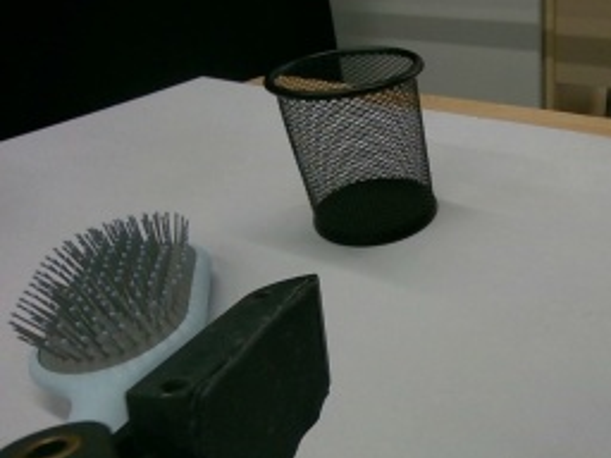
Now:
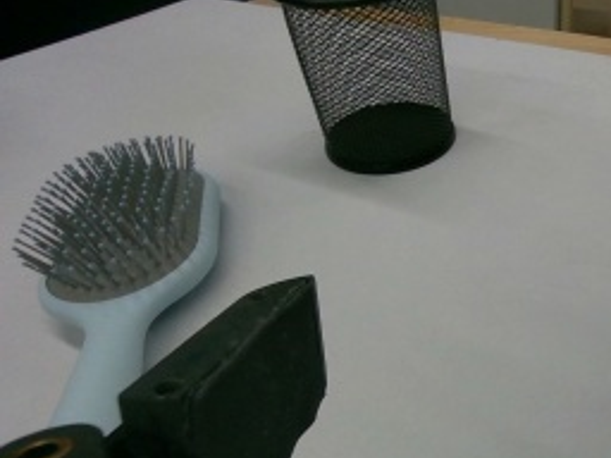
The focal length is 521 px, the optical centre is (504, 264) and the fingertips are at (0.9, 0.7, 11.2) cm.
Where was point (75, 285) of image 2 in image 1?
[65, 356]
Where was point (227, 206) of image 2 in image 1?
[218, 278]
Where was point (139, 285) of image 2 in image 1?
[127, 356]
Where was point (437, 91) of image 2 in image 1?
[420, 168]
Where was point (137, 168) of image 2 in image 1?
[133, 244]
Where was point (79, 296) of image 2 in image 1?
[69, 368]
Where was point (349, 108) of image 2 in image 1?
[338, 184]
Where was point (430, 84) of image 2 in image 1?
[413, 163]
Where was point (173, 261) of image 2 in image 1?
[162, 332]
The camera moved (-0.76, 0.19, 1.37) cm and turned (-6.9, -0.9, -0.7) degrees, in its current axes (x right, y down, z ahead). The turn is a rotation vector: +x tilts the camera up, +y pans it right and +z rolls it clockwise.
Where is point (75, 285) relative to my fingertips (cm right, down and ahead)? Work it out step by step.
In image 1: (65, 356)
Lens distortion: small
With the camera's turn undone = (65, 356) rotated by (6.9, 0.9, 0.7) degrees = (84, 286)
Disparity in x = 84 - 75 = 9 px, too small to triangulate
Depth: about 21.1 cm
Right of the camera: about -17.6 cm
Down from the camera: about 0.9 cm
Offset = (right, down, depth) - fingertips = (-17.6, 0.9, 21.1) - (0.9, 0.7, 11.2) = (-18.5, 0.2, 9.9) cm
Between the fingers? no
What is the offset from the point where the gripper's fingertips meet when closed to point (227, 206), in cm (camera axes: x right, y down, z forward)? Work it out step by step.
In image 1: (218, 278)
Lens distortion: small
With the camera's turn undone = (218, 278) rotated by (6.9, 0.9, 0.7) degrees = (228, 212)
Disparity in y = 212 - 206 = 6 px, too small to triangulate
Depth: about 28.9 cm
Right of the camera = (x - centre x) * depth / focal length = (227 - 504) * 28.9 / 521 = -15.4 cm
Down from the camera = (y - centre y) * depth / focal length = (206 - 264) * 28.9 / 521 = -3.2 cm
Offset = (right, down, depth) - fingertips = (-15.4, -3.2, 28.9) - (0.9, 0.7, 11.2) = (-16.3, -3.9, 17.7) cm
Between the fingers? no
